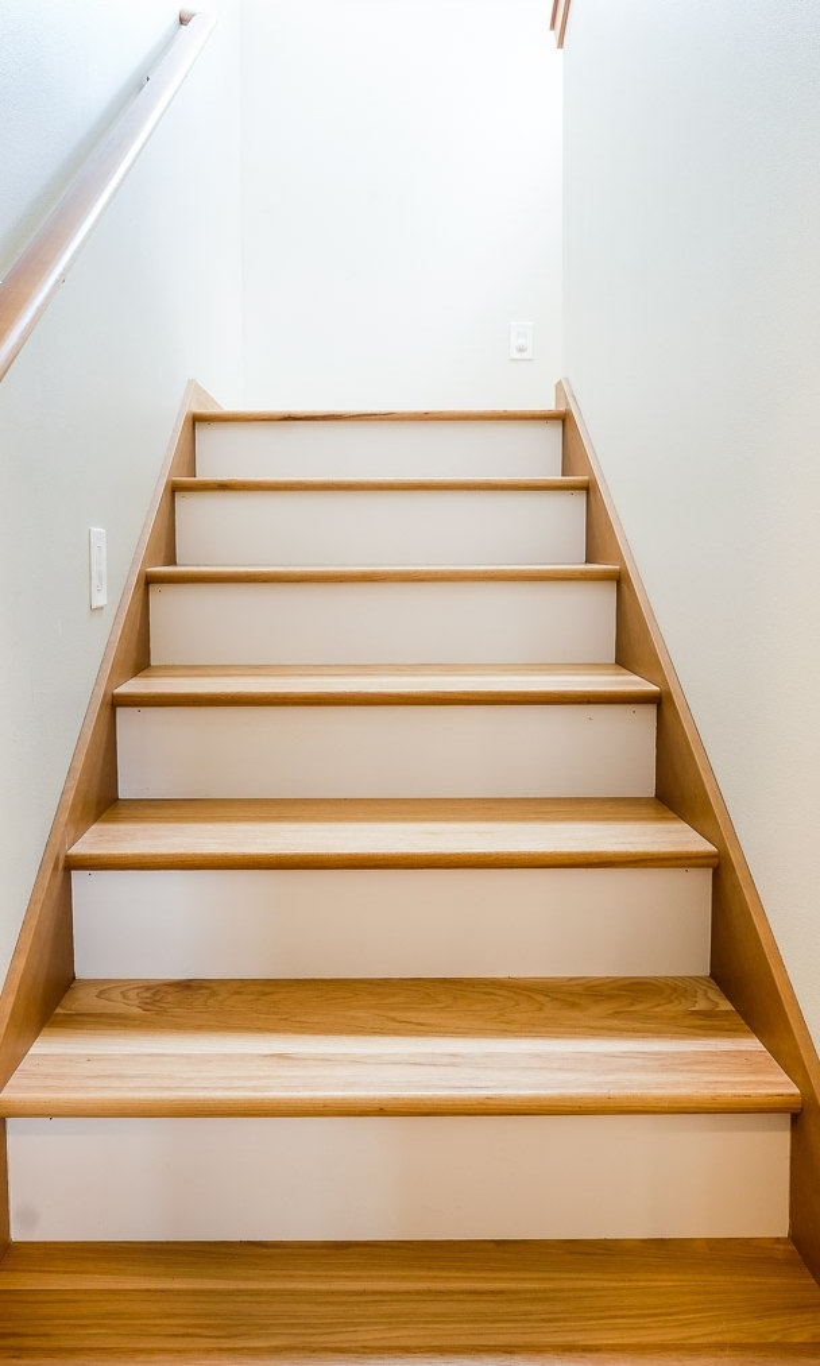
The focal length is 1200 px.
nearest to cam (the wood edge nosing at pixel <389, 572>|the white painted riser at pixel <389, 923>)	the white painted riser
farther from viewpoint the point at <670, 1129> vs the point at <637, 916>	the point at <637, 916>
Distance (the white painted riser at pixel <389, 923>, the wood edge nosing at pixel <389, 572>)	0.74 m
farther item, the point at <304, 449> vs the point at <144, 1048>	the point at <304, 449>
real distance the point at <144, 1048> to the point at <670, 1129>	0.70 m
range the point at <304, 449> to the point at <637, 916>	1.45 m
